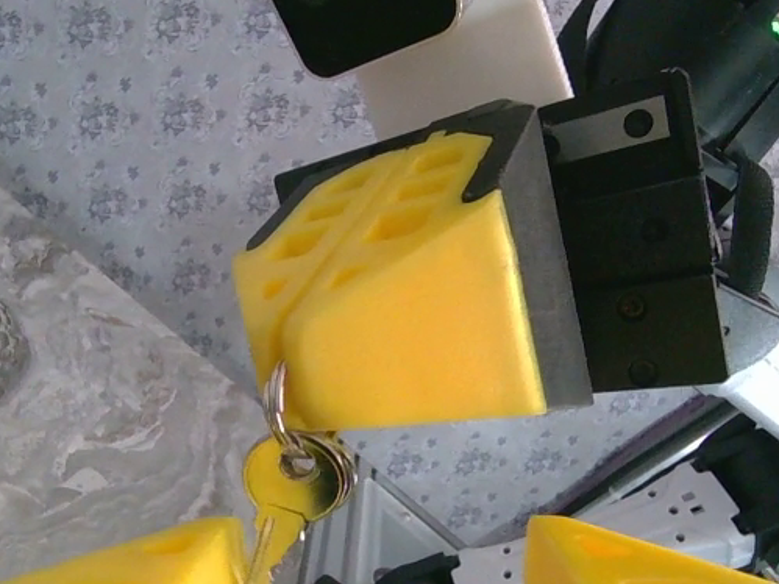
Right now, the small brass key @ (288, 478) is 1.9 cm from the gripper tips.
